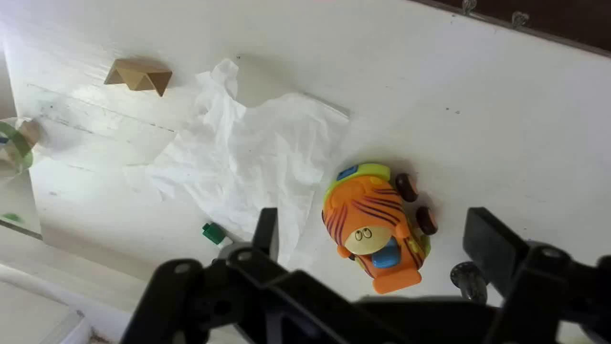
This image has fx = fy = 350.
Depth to point (463, 321), please. Report lengths in inches. Format: JSON Answer: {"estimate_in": 3.5}
What's the distance from my viewpoint to point (424, 252), in inches? Format: JSON Answer: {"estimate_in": 13.6}
is point (461, 168) nearer to camera compared to point (467, 39)
Format: JSON Answer: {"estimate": false}
How far off is point (403, 242) from point (424, 252), in inches? Format: JSON Answer: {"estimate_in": 1.3}
What distance is point (316, 299) from the camera at, in inches? Format: JSON Answer: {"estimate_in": 3.4}
